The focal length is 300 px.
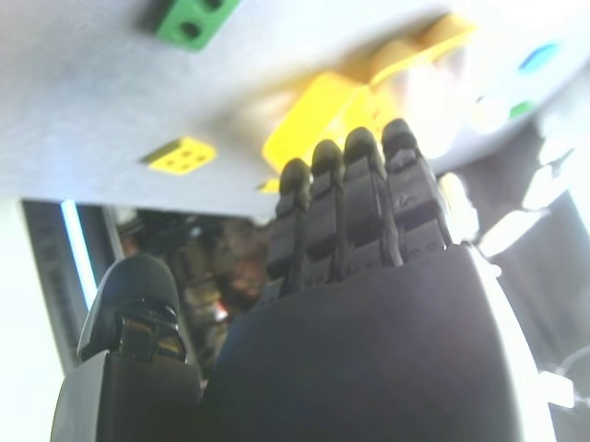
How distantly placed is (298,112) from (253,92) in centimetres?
3.4

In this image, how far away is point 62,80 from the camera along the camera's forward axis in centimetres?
14.5

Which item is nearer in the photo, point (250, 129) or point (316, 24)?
point (316, 24)

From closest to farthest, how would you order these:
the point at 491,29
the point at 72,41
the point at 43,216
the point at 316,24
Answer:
the point at 72,41
the point at 316,24
the point at 491,29
the point at 43,216

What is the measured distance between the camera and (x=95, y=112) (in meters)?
0.174

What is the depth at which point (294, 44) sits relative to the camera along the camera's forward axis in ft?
0.594

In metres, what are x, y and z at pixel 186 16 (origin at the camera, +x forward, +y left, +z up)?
(0.131, 0.056, 0.096)

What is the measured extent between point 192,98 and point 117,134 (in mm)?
57

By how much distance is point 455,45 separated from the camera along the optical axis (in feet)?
0.640

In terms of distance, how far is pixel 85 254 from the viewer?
369 millimetres

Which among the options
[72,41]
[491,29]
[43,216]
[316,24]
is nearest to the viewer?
[72,41]

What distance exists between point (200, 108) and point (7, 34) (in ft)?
0.332

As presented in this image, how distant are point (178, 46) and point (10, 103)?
0.292 ft

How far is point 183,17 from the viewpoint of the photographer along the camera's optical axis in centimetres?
13.1

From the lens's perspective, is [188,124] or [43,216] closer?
[188,124]

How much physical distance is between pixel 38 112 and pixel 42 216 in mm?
264

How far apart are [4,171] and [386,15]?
26.1 cm

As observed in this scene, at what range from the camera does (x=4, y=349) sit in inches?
11.62

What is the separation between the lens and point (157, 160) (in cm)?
23.6

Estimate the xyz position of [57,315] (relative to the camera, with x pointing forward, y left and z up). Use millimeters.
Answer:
(330, 285, -89)

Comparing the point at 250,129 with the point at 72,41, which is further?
the point at 250,129

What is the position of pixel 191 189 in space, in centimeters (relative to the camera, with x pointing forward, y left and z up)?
(32.0, 13.1, 4.9)

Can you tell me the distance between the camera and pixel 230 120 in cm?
23.1
